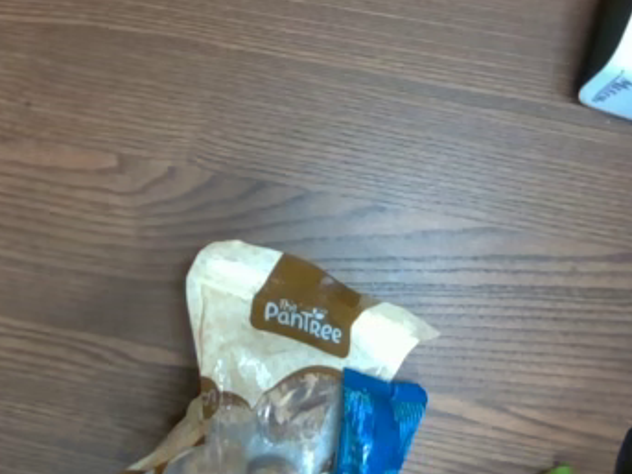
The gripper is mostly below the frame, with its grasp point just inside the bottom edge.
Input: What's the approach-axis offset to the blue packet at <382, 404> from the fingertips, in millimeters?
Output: approx. 226 mm
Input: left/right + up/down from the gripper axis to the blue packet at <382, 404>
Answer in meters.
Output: right 0.060 m, down 0.182 m
